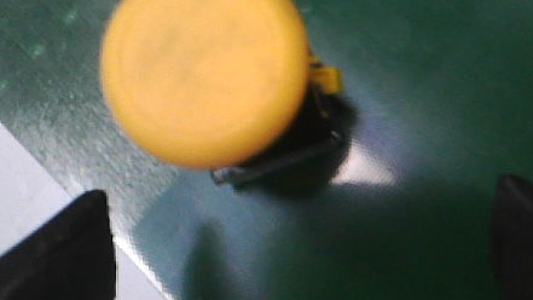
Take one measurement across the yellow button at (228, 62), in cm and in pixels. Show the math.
Actual size ~ 3.1 cm
Endpoints: (100, 62), (308, 62)
Size in pixels = 308 - 100 = 208 px
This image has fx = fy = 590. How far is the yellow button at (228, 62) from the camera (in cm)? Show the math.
Depth = focal length * actual size / size in pixels = 590 * 3.1 / 208 = 8.8 cm
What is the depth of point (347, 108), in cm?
17.5
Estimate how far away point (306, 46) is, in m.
0.088
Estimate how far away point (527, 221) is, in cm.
9.8
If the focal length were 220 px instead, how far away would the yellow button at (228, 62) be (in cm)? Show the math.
Depth = focal length * actual size / size in pixels = 220 * 3.1 / 208 = 3.3 cm
